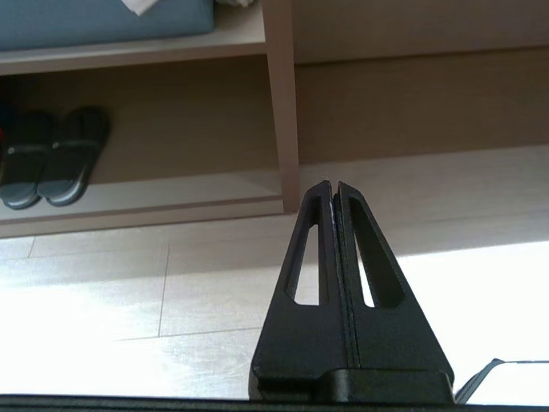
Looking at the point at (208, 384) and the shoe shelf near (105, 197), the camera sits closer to the point at (208, 384).
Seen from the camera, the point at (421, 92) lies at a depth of 39.6 inches.
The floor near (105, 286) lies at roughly 31.2 inches from the camera.
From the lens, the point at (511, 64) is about 40.6 inches away.
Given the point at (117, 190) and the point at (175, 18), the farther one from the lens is the point at (117, 190).
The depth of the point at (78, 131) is 35.1 inches.
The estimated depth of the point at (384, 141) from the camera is 36.7 inches.
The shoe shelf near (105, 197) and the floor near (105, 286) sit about 7.5 inches from each other.
